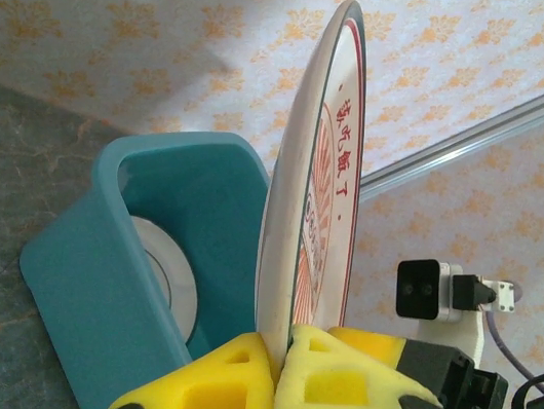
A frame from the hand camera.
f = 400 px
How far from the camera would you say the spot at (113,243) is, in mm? 274mm
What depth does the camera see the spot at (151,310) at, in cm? 27.2cm
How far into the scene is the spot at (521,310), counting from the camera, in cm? 72.5cm
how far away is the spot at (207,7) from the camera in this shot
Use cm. 42.2cm
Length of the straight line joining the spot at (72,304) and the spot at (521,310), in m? 0.741m
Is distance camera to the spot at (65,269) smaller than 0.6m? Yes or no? Yes
